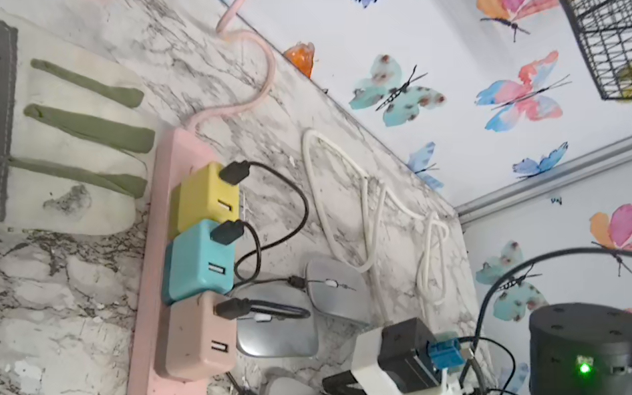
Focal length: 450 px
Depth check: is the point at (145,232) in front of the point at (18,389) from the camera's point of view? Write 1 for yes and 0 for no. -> 0
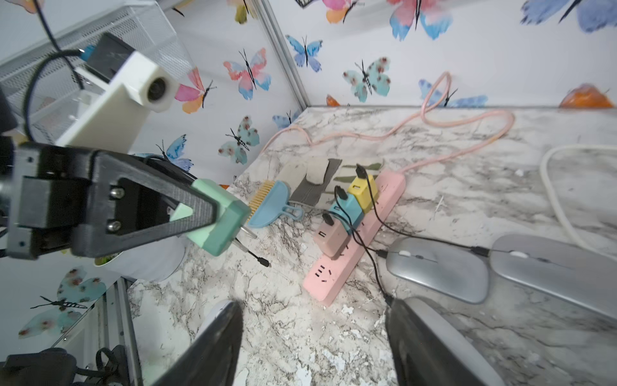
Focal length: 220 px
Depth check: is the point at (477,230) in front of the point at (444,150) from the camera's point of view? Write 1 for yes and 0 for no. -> 1
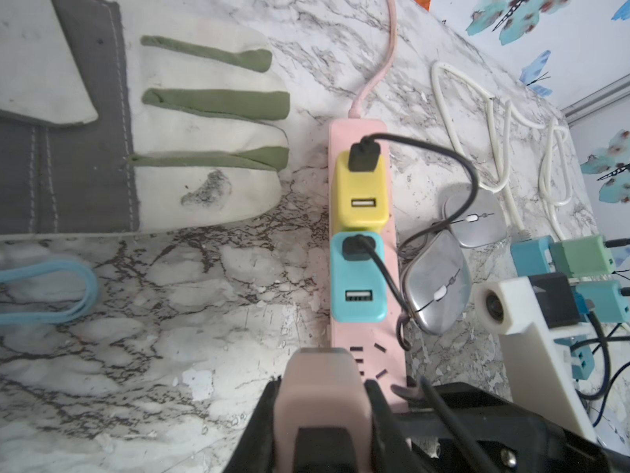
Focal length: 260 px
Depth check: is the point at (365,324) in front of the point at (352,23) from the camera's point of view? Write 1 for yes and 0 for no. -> 1
